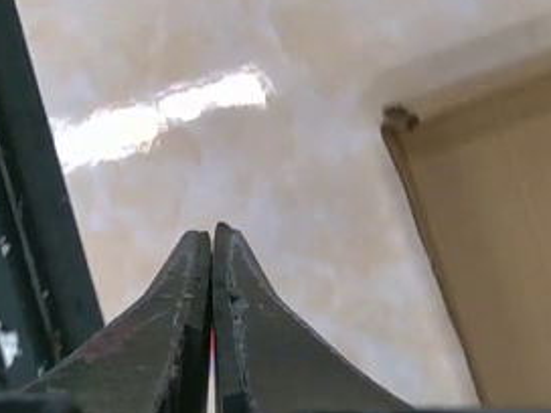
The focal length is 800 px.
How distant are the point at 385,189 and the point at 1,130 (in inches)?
4.51

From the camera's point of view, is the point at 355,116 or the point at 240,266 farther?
the point at 355,116

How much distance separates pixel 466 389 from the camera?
245mm

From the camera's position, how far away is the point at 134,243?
234 mm

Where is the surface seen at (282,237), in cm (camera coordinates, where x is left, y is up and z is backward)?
(-0.2, -0.9, -23.7)

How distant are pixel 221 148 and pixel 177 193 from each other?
19mm

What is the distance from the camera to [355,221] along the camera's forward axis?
0.781 feet

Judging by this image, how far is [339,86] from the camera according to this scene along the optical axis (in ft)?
0.77

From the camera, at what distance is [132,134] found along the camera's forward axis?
23.1cm

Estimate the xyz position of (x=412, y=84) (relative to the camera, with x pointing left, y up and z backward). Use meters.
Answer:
(-0.040, 0.036, -0.236)

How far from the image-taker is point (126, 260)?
0.768 ft

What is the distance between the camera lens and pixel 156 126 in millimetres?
231

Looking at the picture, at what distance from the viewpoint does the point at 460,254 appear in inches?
9.49

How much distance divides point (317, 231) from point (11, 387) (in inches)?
3.95

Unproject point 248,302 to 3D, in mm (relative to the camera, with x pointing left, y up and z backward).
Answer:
(4, -13, -107)

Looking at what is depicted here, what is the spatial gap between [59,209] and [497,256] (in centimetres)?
13.0

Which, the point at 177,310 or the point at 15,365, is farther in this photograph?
the point at 15,365

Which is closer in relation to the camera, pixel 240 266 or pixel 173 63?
pixel 240 266

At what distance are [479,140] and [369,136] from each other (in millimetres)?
33

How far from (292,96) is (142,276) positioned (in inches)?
2.72

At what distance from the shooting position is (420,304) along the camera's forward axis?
0.24 m
